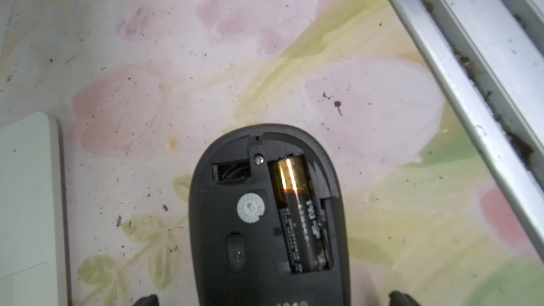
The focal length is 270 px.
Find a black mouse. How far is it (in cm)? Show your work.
Location: (264, 257)
Opposite edges: (194, 272), (348, 256)
Size in the image = sqrt((348 - 194)^2 + (272 - 256)^2) = 155 px
Actual size ≈ 5.6 cm
Depth = focal length * actual size / size in the image = 270 * 5.6 / 155 = 9.8 cm
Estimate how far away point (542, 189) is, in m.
0.110
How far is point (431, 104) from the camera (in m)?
0.126
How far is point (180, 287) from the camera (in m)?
0.134
